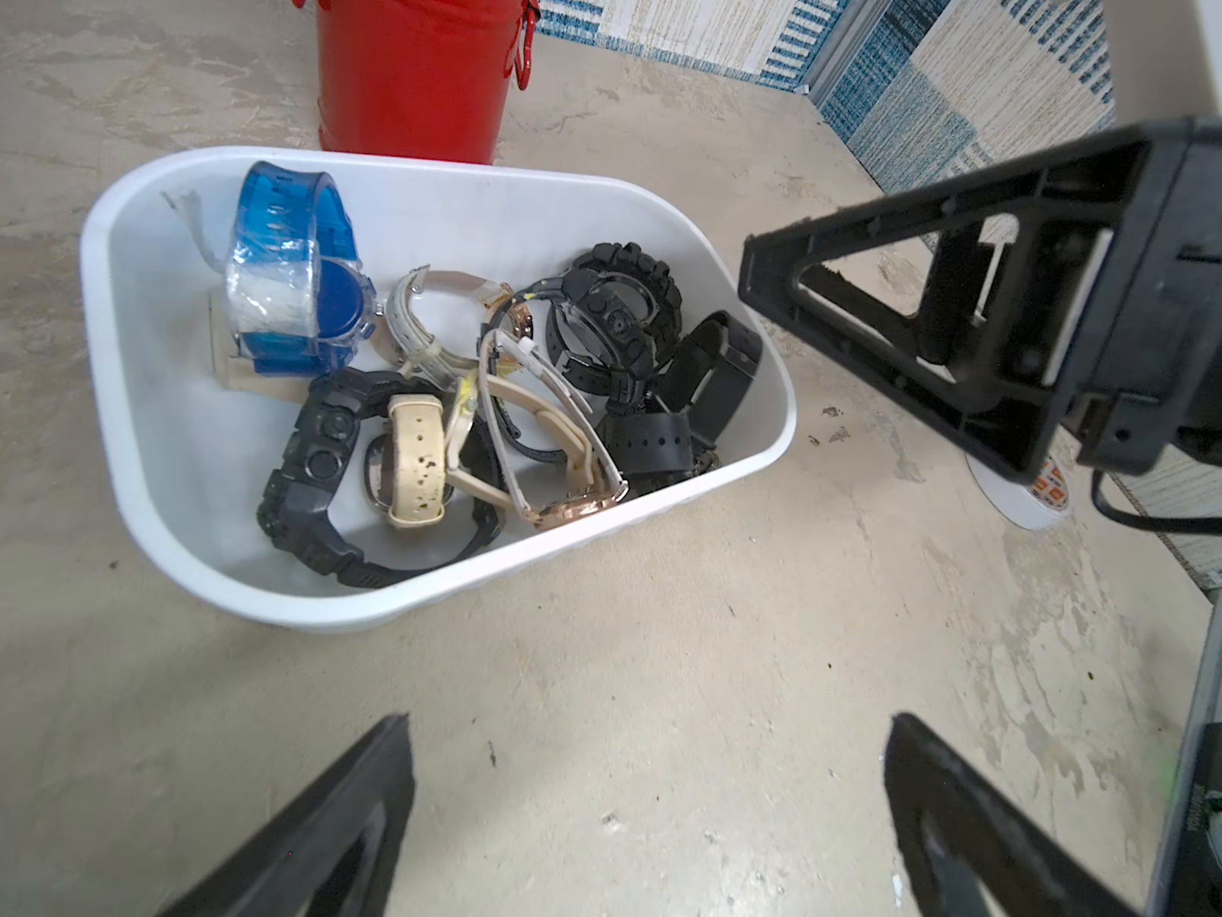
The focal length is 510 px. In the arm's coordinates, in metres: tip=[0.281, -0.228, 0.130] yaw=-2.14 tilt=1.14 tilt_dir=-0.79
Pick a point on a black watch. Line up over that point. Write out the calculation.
Black watch: at (348, 396)
Spot straight below the gripper: (516, 781)
Gap right in the image ≈ -0.080 m
Gap up in the image ≈ 0.093 m
Image right, in the arm's axes = (cos(yaw), sin(yaw)) = (cos(-2.14), sin(-2.14)) = (-0.539, -0.842)
Image up, in the arm's axes = (-sin(yaw), cos(yaw)) = (0.842, -0.539)
Move = gap right × image right + gap up × image up = -0.080 × (-0.539, -0.842) + 0.093 × (0.842, -0.539) = (0.121, 0.017) m
Goal = tip + move = (0.281, -0.228) + (0.121, 0.017) = (0.402, -0.211) m
Length of the move = √(0.121² + 0.017²) = 0.122 m
Lined up to begin with (within 0.02 m)? 0.122 ≥ 0.02, so no
